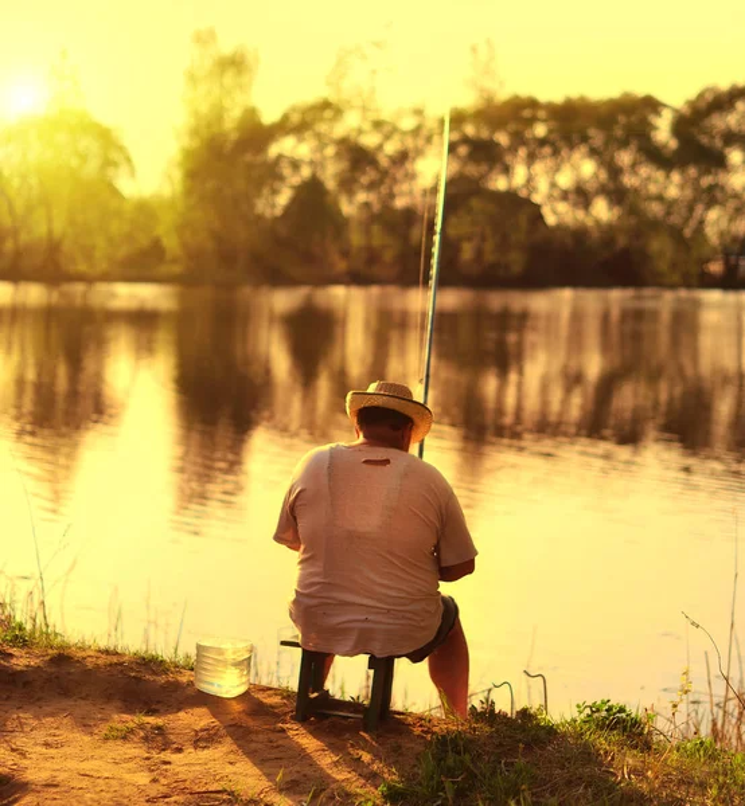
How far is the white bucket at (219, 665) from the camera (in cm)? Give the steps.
Edge pixels: (193, 668), (251, 668)
True span ≈ 19.8 cm
Apparent span = 251 - 193 = 58 px
Focal length ≈ 1450 px
Depth = focal length * true span / apparent span = 1450 * 19.8 / 58 = 495.0 cm
